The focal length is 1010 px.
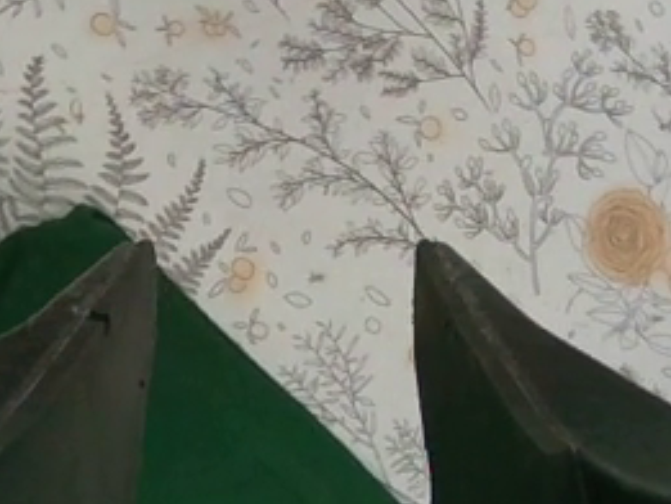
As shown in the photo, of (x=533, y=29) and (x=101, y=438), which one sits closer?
(x=101, y=438)

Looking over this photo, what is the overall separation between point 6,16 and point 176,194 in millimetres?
91

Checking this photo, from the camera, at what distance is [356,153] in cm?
39.7

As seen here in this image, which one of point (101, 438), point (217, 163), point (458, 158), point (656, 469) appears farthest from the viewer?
point (458, 158)

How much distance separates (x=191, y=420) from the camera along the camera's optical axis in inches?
14.98

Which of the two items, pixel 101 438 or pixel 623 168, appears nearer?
pixel 101 438

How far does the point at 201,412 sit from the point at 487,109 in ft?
0.539

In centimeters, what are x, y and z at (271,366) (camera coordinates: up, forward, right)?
(-4.3, 39.2, -2.5)

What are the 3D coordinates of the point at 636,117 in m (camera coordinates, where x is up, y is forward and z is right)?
(0.058, 0.429, 0.127)

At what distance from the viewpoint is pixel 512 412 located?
0.289 ft

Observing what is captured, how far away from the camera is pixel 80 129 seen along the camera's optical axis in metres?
0.369

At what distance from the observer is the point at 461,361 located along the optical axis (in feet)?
0.358

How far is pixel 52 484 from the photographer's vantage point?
8.9 cm

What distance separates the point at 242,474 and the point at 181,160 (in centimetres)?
11.9

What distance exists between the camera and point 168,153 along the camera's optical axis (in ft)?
1.240

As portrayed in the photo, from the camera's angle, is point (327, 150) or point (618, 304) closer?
point (327, 150)

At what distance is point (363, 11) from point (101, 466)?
1.023 feet

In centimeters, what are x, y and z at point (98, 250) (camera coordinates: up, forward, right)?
(0.1, 36.6, -8.6)

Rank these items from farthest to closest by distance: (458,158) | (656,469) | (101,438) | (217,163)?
(458,158)
(217,163)
(101,438)
(656,469)

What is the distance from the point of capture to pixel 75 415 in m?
0.097

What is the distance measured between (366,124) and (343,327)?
8.0cm

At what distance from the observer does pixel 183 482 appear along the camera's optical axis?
38.0cm

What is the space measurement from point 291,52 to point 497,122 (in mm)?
90
